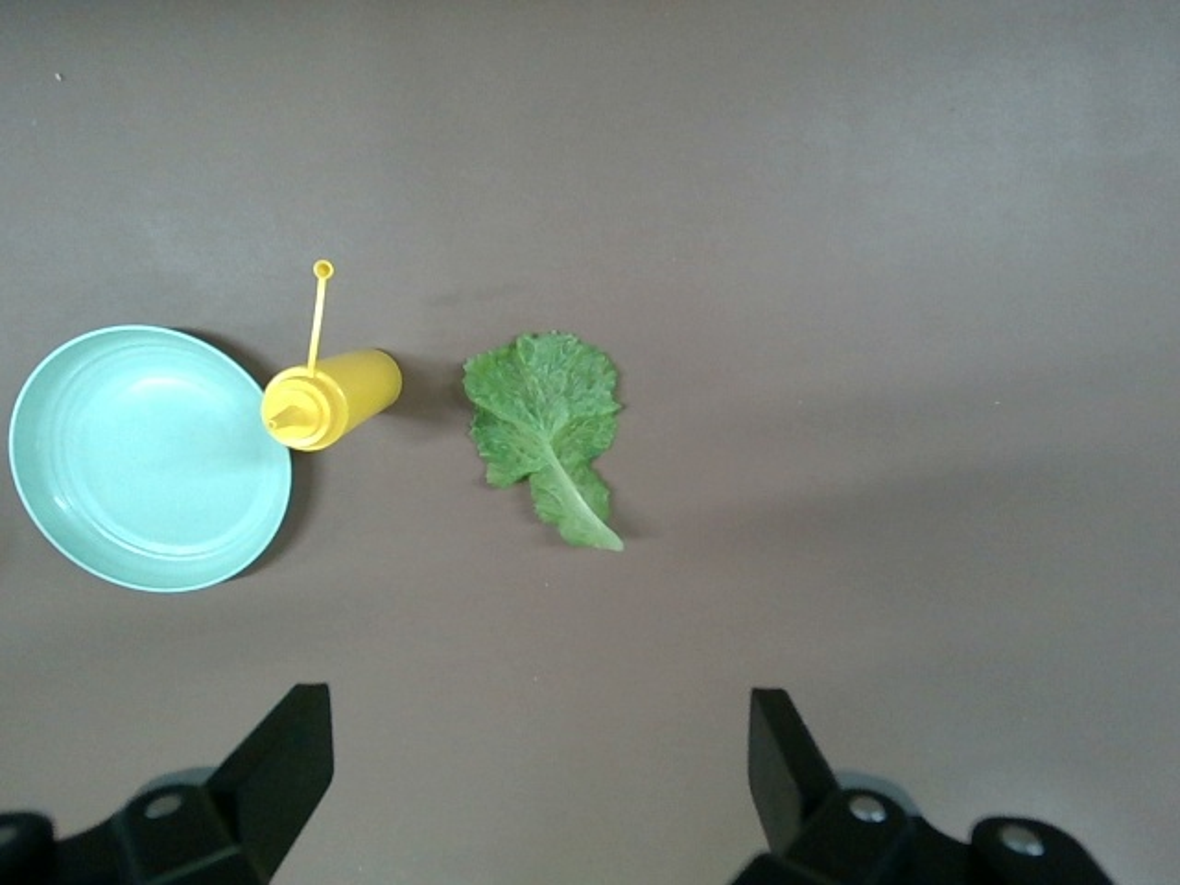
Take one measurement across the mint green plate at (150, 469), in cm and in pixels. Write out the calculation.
Real span ≈ 19.9 cm
Opposite edges: (92, 333), (204, 588)
Span in the image = √((204 − 92)² + (588 − 333)²) = 279 px
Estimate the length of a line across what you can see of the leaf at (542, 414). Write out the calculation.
Real span ≈ 13.8 cm
Opposite edges: (542, 334), (544, 521)
Span in the image = √((544 − 542)² + (521 − 334)²) = 187 px
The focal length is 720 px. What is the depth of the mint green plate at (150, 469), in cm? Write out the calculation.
Depth = focal length × real span / span in the image = 720 × 19.9 / 279 = 51.4 cm
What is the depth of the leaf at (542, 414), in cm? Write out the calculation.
Depth = focal length × real span / span in the image = 720 × 13.8 / 187 = 53.1 cm
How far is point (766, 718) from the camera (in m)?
0.134
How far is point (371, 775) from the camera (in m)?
0.598
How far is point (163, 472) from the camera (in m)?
0.535
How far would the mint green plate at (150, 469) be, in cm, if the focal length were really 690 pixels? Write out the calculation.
Depth = focal length × real span / span in the image = 690 × 19.9 / 279 = 49.2 cm
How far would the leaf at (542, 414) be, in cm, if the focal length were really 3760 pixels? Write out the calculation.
Depth = focal length × real span / span in the image = 3760 × 13.8 / 187 = 277.5 cm
